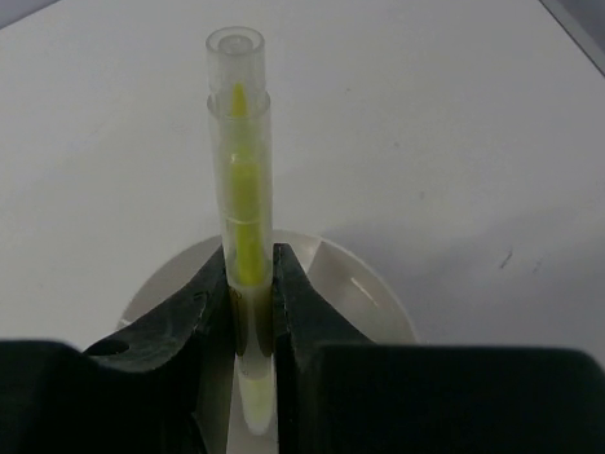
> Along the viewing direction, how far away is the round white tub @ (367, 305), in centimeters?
24.0cm
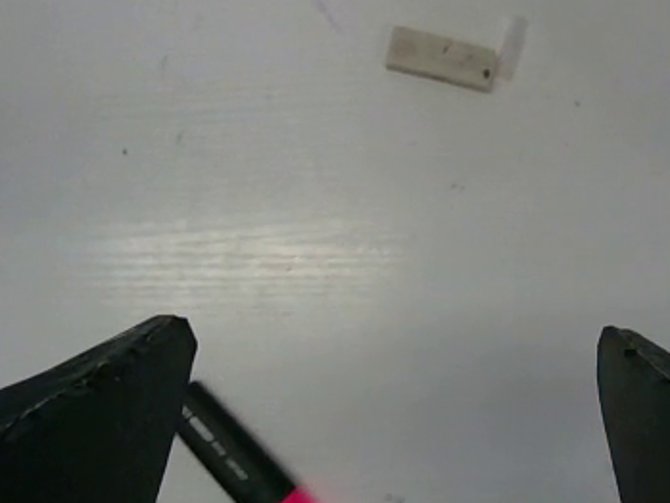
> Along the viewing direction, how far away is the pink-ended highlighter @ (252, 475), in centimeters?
36.5cm
